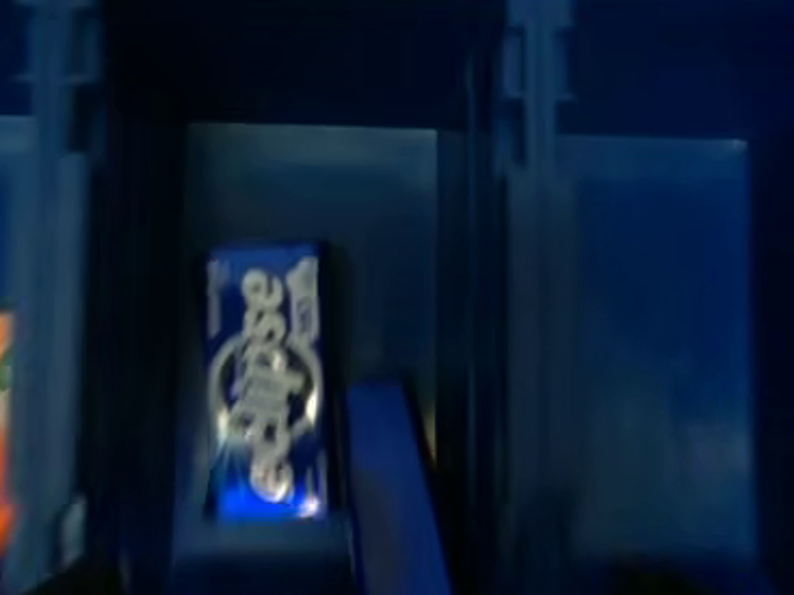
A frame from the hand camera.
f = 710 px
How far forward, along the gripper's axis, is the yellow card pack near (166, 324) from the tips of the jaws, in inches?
Not in this picture.

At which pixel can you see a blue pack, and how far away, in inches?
(265, 384), 7.7 inches

